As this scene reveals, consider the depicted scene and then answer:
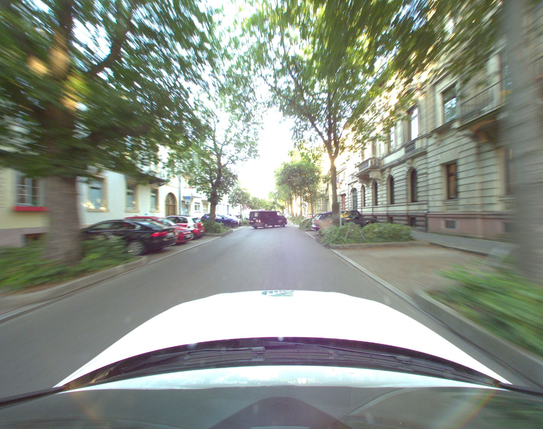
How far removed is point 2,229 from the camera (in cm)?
809

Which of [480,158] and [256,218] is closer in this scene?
[480,158]

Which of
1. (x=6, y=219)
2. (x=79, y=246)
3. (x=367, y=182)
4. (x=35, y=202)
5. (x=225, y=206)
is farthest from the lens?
(x=225, y=206)

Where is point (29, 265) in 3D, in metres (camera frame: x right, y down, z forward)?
(-5.63, 1.19, 4.66)

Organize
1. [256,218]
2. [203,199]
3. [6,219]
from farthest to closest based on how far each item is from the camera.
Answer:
1. [203,199]
2. [256,218]
3. [6,219]

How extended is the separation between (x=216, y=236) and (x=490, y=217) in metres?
14.9

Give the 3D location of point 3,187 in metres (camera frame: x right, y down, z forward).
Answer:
(-10.85, -1.03, 8.12)

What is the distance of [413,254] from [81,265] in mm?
9639

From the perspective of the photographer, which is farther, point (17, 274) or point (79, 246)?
point (79, 246)

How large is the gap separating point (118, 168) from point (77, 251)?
239cm

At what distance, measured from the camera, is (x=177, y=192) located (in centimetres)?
2232

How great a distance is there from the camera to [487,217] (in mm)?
8443

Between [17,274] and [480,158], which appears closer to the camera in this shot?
[17,274]

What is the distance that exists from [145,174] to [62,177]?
13.6ft

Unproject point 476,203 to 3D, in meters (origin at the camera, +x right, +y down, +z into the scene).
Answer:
(8.77, -0.41, 8.87)

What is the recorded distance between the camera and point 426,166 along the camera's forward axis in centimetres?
1192

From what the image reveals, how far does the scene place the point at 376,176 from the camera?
16.9 metres

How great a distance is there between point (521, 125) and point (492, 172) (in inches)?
321

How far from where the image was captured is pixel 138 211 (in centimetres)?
1596

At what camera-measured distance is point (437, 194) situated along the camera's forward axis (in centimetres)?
1105

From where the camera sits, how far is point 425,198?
12.1 meters

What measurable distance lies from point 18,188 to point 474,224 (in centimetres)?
1967

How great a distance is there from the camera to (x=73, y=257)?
4.84 meters
